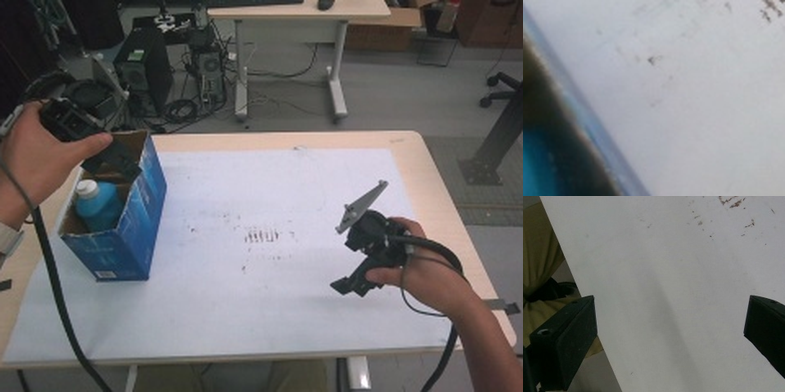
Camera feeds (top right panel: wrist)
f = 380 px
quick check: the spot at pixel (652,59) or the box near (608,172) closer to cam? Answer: box near (608,172)
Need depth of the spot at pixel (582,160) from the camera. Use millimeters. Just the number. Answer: 346
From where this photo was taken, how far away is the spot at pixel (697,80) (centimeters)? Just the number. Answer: 37.1
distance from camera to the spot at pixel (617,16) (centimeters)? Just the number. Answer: 37.3
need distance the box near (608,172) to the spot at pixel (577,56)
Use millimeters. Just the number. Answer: 196
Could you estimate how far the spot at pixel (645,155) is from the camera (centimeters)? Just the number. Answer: 35.8
